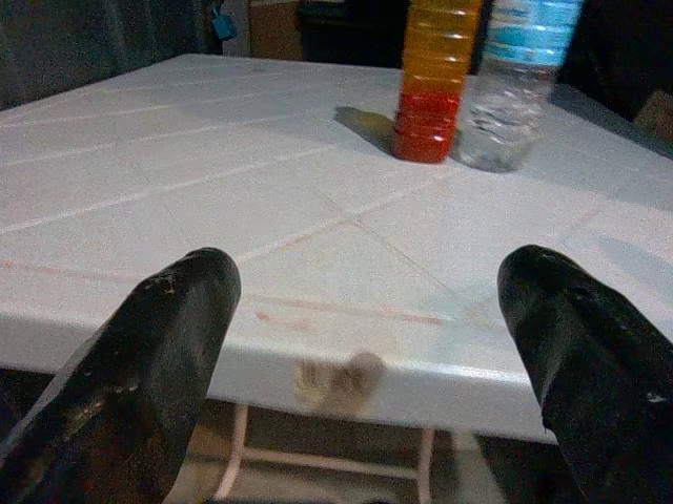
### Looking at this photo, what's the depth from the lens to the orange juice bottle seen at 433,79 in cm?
34.2 cm.

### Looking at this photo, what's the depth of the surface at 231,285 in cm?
10.1 cm.

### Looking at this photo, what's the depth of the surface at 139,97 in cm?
50.1 cm.

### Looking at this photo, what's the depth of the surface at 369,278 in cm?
22.0 cm.

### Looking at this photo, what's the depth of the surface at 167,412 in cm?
6.8 cm.

